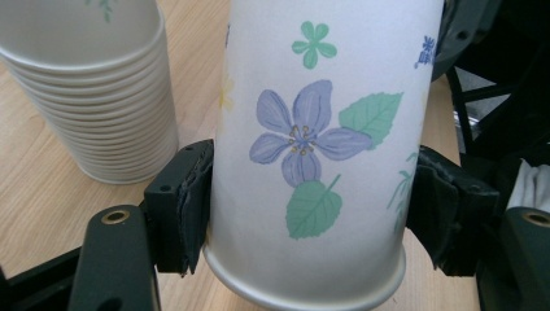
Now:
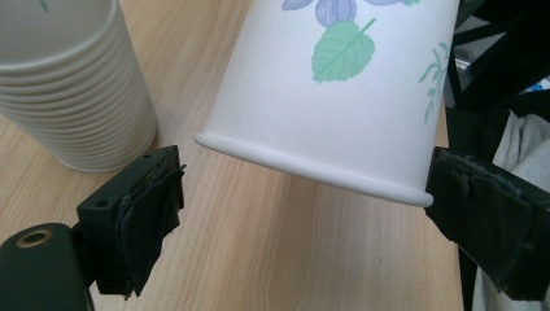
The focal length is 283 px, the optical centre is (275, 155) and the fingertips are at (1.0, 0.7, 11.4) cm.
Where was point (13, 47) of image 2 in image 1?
[71, 50]
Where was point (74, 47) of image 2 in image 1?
[121, 57]
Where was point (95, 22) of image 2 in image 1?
[143, 38]
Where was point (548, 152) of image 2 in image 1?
out of view
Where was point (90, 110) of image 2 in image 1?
[121, 119]
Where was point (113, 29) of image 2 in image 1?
[156, 47]
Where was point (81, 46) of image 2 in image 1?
[126, 57]
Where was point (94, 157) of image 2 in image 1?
[114, 167]
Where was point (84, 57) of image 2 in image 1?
[129, 67]
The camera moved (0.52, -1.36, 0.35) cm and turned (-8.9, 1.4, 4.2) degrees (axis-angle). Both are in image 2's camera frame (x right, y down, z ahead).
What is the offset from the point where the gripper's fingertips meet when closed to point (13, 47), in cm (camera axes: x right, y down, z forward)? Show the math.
Match in image 1: (71, 50)
Lens distortion: small
With the camera's turn undone = (71, 50) rotated by (8.9, -1.4, -4.2) degrees = (36, 11)
Parallax in y = 11 - 47 = -36 px
Pixels from centre = 11 - 155 = -144 px
Depth = (focal length * move down - pixels from centre * move ahead) / parallax = (283 * (-1.36) - (-144) * 0.35) / (-36) = (-384.88 - (-50.4)) / (-36) = -334.48 / (-36) = 9.3 cm
Right of the camera = (x - centre x) * depth / focal length = (13 - 275) * 9.3 / 283 = -8.6 cm
Down from the camera = (y - centre y) * depth / focal length = (47 - 155) * 9.3 / 283 = -3.5 cm
Offset = (right, down, depth) - fingertips = (-8.6, -3.5, 9.3) - (1.0, 0.7, 11.4) = (-9.6, -4.2, -2.1) cm
Between the fingers? no
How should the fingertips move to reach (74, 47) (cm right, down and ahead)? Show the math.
Match in image 1: (121, 57)
Lens distortion: small
With the camera's turn undone = (121, 57) rotated by (8.9, -1.4, -4.2) degrees = (92, 16)
Parallax in y = 16 - 47 = -31 px
Pixels from centre = 16 - 155 = -139 px
Depth = (focal length * move down - pixels from centre * move ahead) / parallax = (283 * (-1.36) - (-139) * 0.35) / (-31) = (-384.88 - (-48.65)) / (-31) = -336.23 / (-31) = 10.8 cm
Right of the camera: about -7.8 cm
Down from the camera: about -4.2 cm
Offset = (right, down, depth) - fingertips = (-7.8, -4.2, 10.8) - (1.0, 0.7, 11.4) = (-8.8, -4.9, -0.6) cm
Between the fingers? no
